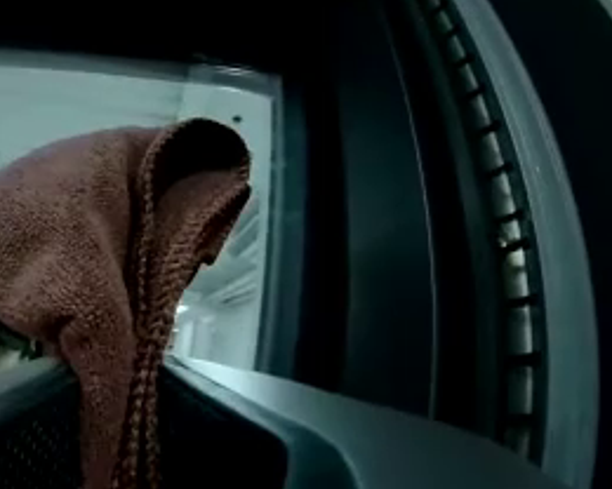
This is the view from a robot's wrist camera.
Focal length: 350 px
The spot at pixel (382, 186) nearer to the lens than the spot at pixel (147, 438)? Reply YES or NO.
NO
Answer this for the image: the spot at pixel (165, 215) closer to the camera than the spot at pixel (5, 290)? Reply YES or NO.
NO
What's the z-distance of the spot at pixel (29, 205) from the camera? Use a full sentence.
The depth of the spot at pixel (29, 205) is 7.5 centimetres.
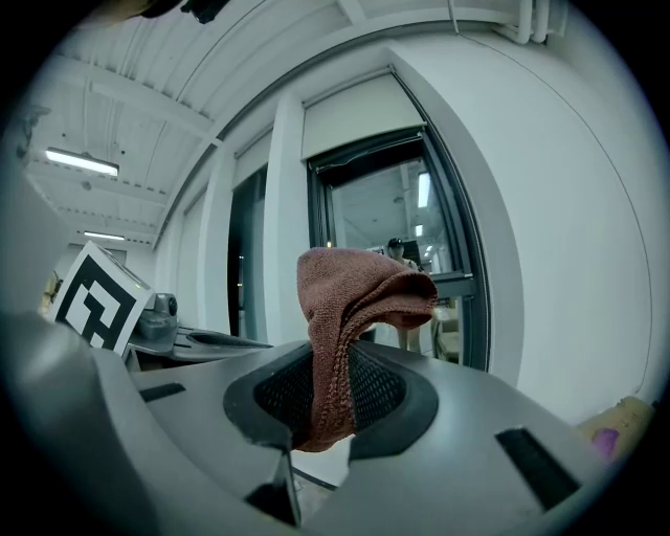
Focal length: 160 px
The spot at pixel (318, 293) nearer to the lens than the spot at pixel (197, 280)? Reply YES or NO.
YES
Answer this for the image: the spot at pixel (244, 178) closer to the camera than the spot at pixel (304, 262)? Reply YES or NO.
NO
What's the z-distance of the spot at pixel (307, 181) from the camera? Use a full sentence.
The depth of the spot at pixel (307, 181) is 90.6 centimetres.
